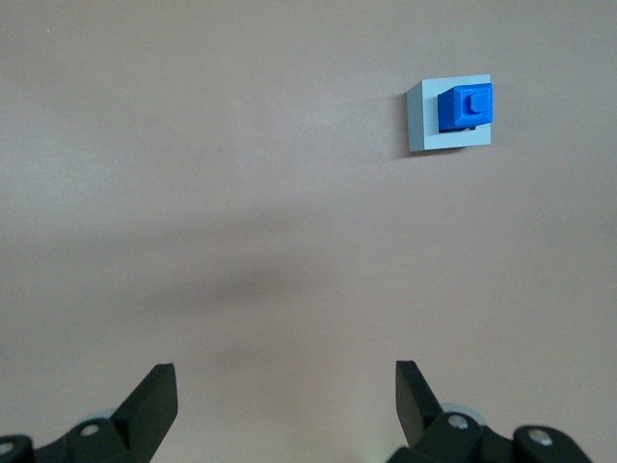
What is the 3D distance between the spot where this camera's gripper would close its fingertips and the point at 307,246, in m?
0.44

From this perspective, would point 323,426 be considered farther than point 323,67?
Yes

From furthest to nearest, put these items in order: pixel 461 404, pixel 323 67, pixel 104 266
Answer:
pixel 461 404 > pixel 104 266 > pixel 323 67

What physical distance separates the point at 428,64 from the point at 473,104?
163mm

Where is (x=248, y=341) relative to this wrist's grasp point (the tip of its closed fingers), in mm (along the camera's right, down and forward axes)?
(-98, 129, 462)

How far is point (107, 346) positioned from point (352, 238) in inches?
17.56

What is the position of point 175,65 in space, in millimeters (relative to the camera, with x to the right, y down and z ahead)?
(-206, -251, 555)

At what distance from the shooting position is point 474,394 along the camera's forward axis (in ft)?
2.07

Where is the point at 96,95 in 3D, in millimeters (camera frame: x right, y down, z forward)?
(-329, -207, 561)

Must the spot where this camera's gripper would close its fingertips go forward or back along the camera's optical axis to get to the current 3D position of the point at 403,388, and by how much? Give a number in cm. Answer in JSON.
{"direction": "back", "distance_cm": 2.6}

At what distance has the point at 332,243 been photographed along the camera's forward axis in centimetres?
59.4

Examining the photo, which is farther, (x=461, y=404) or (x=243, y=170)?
(x=461, y=404)

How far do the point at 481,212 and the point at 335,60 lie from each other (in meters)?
0.33

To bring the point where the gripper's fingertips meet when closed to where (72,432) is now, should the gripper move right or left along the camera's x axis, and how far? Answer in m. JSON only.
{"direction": "left", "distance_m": 0.054}

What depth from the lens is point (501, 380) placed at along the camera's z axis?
2.063ft

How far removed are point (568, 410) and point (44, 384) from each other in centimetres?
90.1

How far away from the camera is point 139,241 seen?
59.2 cm

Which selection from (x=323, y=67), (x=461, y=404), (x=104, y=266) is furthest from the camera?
(x=461, y=404)

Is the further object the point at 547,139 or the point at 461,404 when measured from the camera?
the point at 461,404

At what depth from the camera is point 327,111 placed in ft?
1.86

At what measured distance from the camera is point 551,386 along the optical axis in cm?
63.1

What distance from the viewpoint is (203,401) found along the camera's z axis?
631 mm

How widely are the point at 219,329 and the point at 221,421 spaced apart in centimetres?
16.7

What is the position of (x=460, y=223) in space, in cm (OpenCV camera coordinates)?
(23.5, -1.4, 59.0)

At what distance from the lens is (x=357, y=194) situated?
58.4cm

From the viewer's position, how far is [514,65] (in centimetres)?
55.7

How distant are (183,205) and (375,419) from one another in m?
0.48
